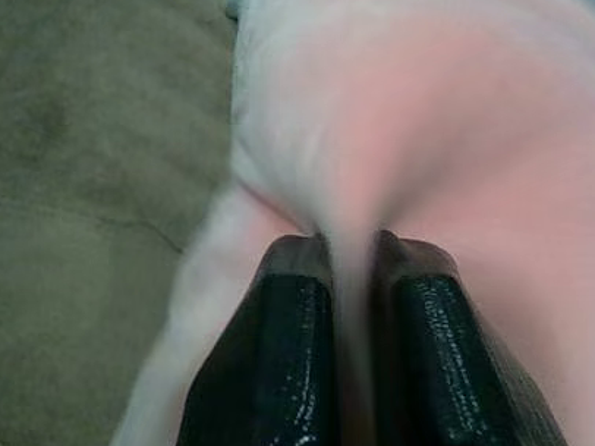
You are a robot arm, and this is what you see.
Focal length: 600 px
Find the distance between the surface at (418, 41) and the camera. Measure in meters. 0.127 meters.
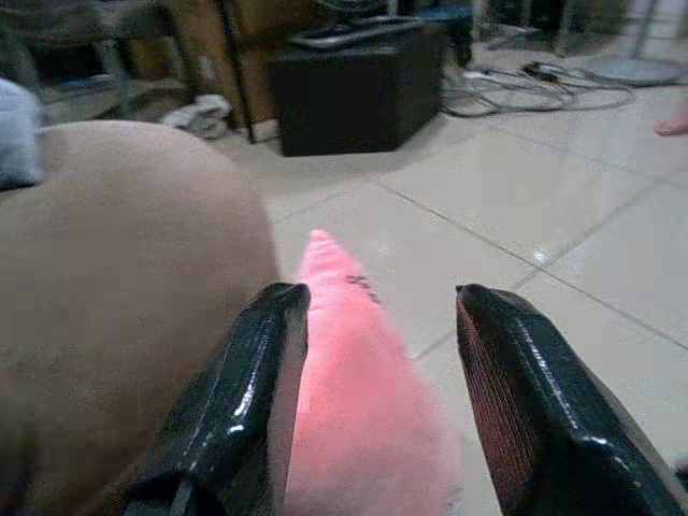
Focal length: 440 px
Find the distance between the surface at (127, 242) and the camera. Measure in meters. 0.405 meters.
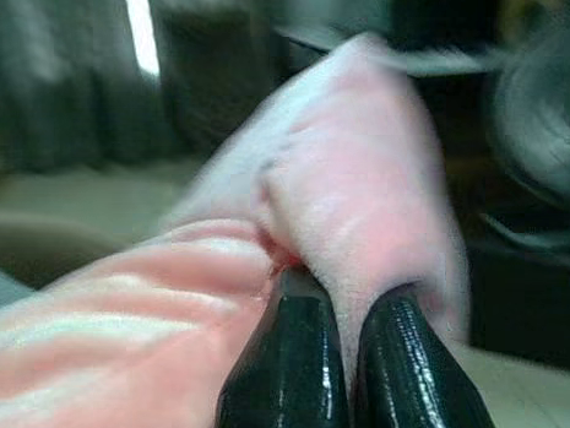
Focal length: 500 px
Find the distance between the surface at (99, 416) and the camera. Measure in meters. 0.076 meters.
